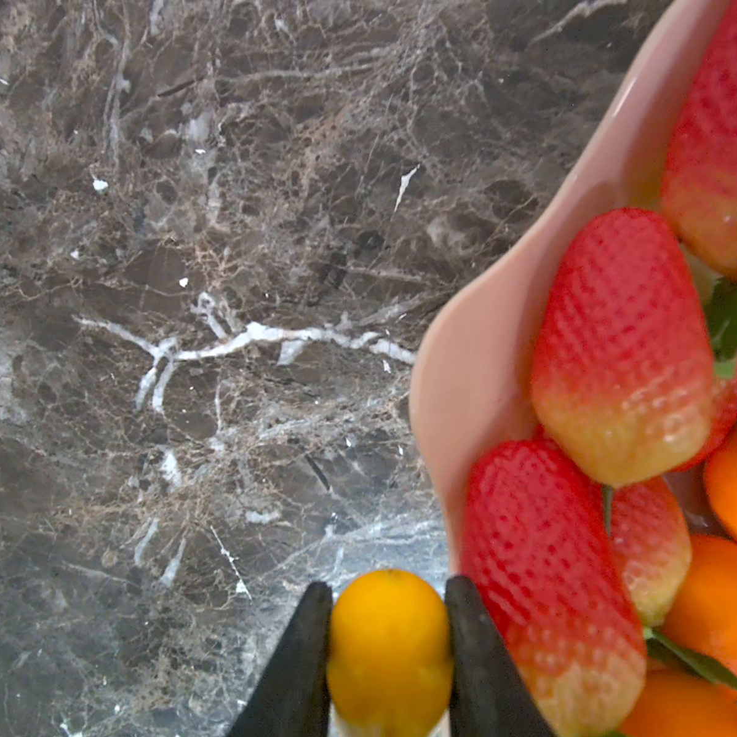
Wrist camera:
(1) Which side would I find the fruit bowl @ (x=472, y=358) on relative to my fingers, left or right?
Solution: right
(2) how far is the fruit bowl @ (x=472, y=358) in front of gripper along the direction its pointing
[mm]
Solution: 31
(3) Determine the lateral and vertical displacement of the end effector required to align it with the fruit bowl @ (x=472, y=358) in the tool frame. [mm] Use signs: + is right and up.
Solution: 22, 43
